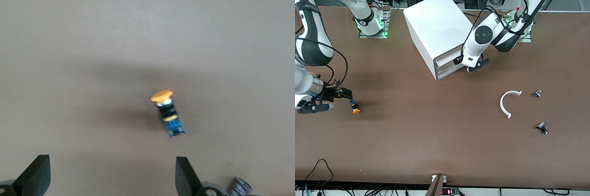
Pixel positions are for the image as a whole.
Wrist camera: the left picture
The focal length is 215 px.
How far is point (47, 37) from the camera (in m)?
0.399
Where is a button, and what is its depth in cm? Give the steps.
Position in the image: (168, 112)
Endpoints: (160, 91), (174, 135)
Apparent size = √((174 − 160)² + (135 − 91)²) = 46 px
Real size ≈ 8.3 cm
Depth = focal length × real size ÷ apparent size = 215 × 8.3 ÷ 46 = 38.8 cm
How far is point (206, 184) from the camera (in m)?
0.426
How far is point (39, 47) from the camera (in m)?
0.403
